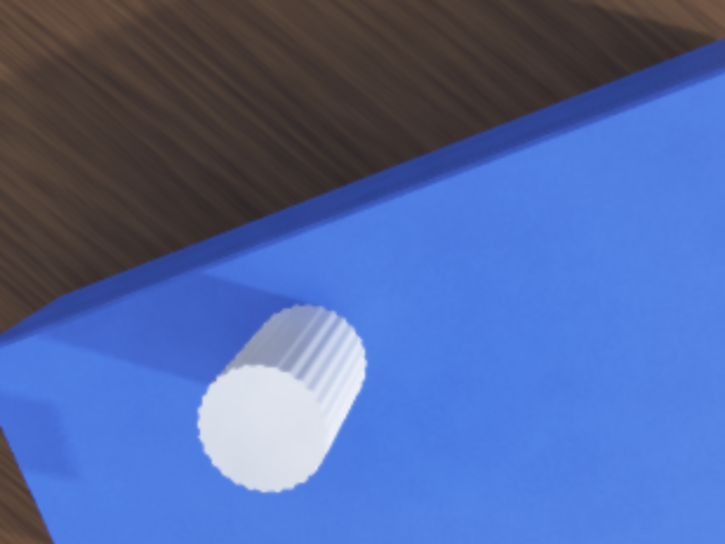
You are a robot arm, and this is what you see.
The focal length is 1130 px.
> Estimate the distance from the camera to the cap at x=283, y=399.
Around 15.0 centimeters.
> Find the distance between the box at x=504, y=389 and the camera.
Around 17.4 centimeters.
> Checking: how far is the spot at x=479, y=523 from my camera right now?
Around 18.1 centimeters.
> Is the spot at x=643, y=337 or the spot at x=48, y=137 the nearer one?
The spot at x=643, y=337.
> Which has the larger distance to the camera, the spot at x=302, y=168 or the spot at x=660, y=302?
The spot at x=302, y=168.
